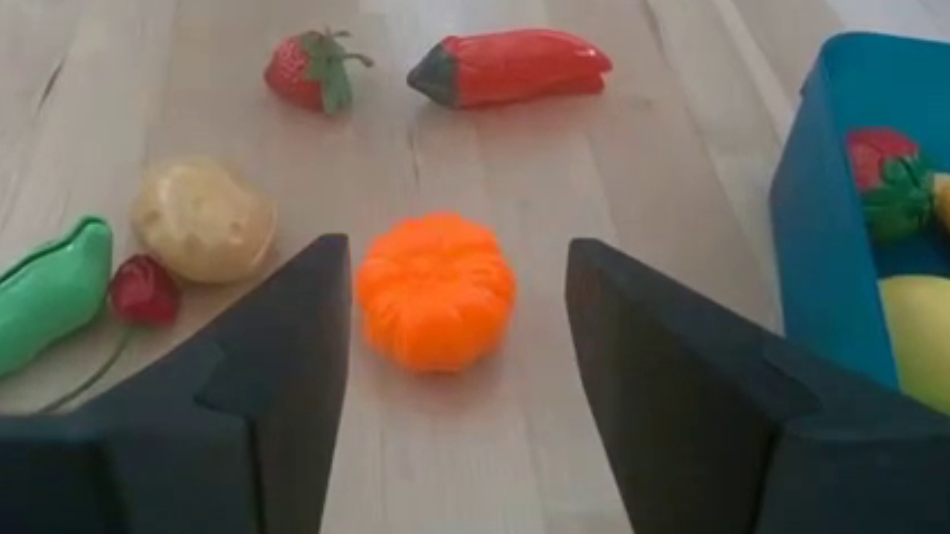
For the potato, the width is 2.1 inches.
